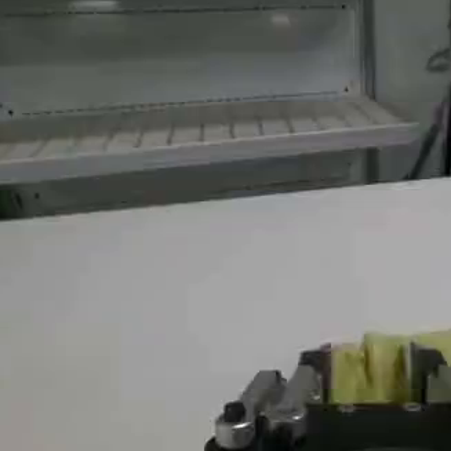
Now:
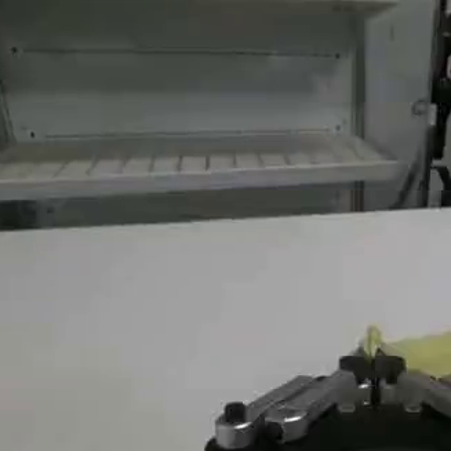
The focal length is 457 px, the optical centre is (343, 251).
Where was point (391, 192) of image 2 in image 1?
[407, 158]
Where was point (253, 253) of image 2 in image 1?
[244, 246]
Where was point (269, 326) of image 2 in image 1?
[264, 356]
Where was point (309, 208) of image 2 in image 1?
[318, 180]
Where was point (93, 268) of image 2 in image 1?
[39, 276]
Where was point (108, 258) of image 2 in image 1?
[60, 261]
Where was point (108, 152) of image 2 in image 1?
[93, 127]
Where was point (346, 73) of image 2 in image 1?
[353, 27]
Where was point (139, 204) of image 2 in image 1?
[134, 183]
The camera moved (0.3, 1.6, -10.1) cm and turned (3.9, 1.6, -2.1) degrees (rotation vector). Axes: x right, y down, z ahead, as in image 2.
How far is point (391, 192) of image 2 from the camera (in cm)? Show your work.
Match in image 1: (407, 158)
Lens distortion: small
Without the rotation = (407, 158) rotated by (-3.9, -1.6, 2.1) degrees = (396, 192)
Shift in x = 396 - 391 = 5 px, too small to triangulate
Depth ≈ 147.7 cm
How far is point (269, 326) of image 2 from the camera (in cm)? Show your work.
Match in image 1: (264, 356)
Lens distortion: small
Without the rotation = (264, 356) rotated by (-3.9, -1.6, 2.1) degrees = (245, 387)
Shift in y = 387 - 326 = 61 px
Pixels from centre = 387 - 251 = 136 px
Depth = (focal length · move down - pixels from centre · move ahead) / shift = (457 · 1.6 - 136 · (-10.1)) / 61 = (731.2 - (-1373.6)) / 61 = 2104.8 / 61 = 34.5 cm
